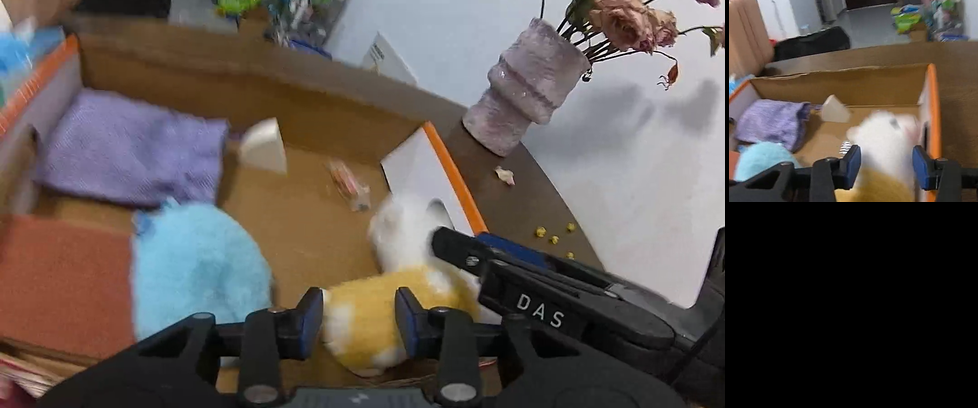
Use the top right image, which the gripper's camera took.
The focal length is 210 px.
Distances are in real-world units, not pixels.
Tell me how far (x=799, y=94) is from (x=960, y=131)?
9.99 inches

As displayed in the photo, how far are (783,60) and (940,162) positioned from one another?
58.5 cm

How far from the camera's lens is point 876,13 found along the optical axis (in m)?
3.796

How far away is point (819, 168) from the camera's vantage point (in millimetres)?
91

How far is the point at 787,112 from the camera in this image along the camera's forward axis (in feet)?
1.023

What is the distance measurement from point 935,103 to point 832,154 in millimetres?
145

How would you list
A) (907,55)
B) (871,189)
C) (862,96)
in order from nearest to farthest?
1. (871,189)
2. (862,96)
3. (907,55)

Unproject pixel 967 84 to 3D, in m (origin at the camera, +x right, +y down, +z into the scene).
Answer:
(0.190, -0.028, 0.314)

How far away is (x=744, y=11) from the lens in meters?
0.451

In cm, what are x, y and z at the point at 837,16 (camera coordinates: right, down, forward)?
(-36.6, -176.8, 417.3)

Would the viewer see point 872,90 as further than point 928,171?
Yes

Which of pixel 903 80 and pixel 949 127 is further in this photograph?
pixel 903 80

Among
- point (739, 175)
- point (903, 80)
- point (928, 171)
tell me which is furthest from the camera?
point (903, 80)

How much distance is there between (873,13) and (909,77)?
3891 mm

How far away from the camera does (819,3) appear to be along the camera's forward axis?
3.384m

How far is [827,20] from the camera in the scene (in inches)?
145.84

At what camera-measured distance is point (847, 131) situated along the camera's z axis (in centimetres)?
29.1

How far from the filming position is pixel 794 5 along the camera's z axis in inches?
101.38

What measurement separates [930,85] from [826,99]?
0.169 metres

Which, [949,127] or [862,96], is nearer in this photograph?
[949,127]

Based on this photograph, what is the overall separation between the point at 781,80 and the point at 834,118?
117mm

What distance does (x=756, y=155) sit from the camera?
22.0 cm

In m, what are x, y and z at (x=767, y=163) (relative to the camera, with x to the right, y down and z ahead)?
(-0.099, 0.069, 0.216)
